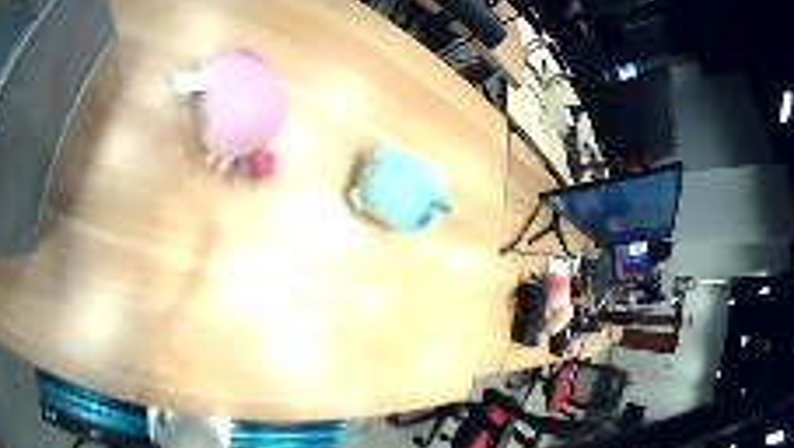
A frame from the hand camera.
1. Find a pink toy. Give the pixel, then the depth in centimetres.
(x=236, y=99), 23.8 centimeters
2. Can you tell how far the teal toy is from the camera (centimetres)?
Depth: 35.5 centimeters.
